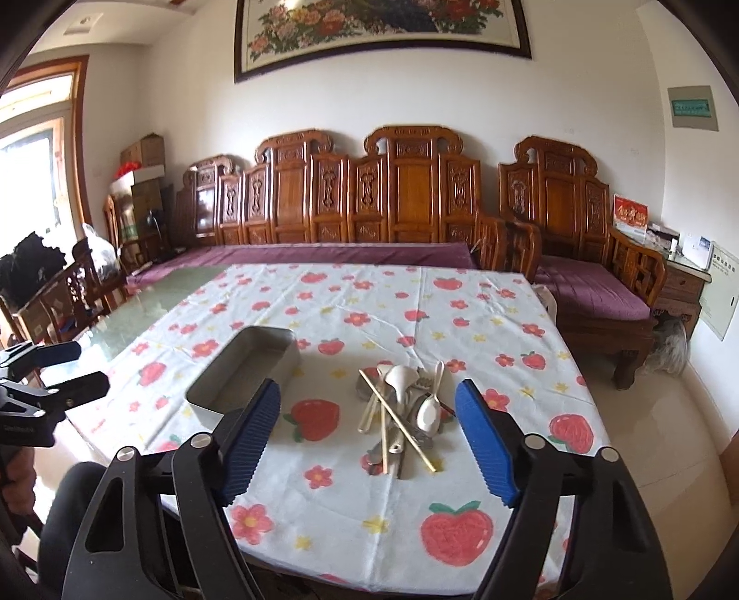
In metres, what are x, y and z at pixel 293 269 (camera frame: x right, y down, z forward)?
(-0.242, -0.137, 0.896)

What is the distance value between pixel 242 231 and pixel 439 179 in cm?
122.8

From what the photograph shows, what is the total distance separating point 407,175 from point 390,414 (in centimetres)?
130.3

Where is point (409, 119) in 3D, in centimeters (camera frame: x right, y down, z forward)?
(22.4, -102.6, 126.2)

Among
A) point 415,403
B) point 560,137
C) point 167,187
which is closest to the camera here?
point 415,403

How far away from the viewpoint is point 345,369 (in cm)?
47.3

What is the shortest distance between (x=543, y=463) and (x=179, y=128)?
253.5cm

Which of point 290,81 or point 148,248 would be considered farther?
point 148,248

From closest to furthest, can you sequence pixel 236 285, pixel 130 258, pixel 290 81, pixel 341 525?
pixel 341 525
pixel 236 285
pixel 290 81
pixel 130 258

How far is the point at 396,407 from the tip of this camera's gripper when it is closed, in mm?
284

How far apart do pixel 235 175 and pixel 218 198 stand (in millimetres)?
204

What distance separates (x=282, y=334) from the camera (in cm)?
49.9

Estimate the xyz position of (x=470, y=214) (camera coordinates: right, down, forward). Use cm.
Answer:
(52.6, -49.7, 133.1)

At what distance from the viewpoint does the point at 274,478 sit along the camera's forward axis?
0.970ft

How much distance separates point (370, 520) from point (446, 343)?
0.351 metres

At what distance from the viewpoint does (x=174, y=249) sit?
1709 millimetres

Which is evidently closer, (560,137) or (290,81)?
(560,137)

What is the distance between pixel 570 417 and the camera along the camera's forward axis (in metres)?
0.332

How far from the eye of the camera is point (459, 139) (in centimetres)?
121.3

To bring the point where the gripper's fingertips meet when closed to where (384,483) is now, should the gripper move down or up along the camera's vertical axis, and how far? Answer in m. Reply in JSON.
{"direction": "down", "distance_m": 0.166}

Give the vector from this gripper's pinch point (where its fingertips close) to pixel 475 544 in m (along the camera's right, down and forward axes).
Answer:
(0.112, 0.209, 0.078)

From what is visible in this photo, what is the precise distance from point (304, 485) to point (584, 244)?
164.6 centimetres

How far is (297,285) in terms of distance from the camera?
79.0 centimetres

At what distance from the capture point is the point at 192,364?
1.607 ft

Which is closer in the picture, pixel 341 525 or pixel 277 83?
pixel 341 525

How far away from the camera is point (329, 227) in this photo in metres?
1.524

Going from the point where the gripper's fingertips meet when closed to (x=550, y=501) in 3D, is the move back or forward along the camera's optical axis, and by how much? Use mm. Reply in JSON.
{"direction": "back", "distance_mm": 81}
